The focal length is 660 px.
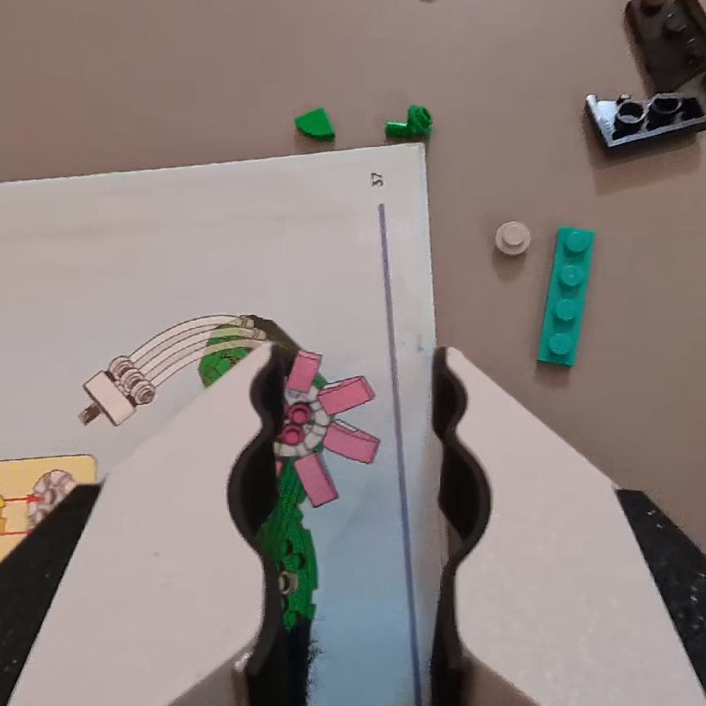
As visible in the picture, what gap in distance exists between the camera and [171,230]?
169 mm

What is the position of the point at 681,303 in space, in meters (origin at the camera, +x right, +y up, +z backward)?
(0.075, 0.010, -0.153)

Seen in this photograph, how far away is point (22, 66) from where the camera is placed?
18.5cm

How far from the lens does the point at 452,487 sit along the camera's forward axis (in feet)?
0.340

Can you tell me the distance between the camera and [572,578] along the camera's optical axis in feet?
0.254

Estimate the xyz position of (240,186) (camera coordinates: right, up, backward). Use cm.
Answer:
(-2.8, 4.0, -17.0)

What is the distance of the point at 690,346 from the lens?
150mm

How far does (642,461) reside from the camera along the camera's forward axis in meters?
0.145

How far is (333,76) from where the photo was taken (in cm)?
17.5

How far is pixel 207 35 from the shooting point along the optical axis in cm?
18.2

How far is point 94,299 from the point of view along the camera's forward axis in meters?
0.167
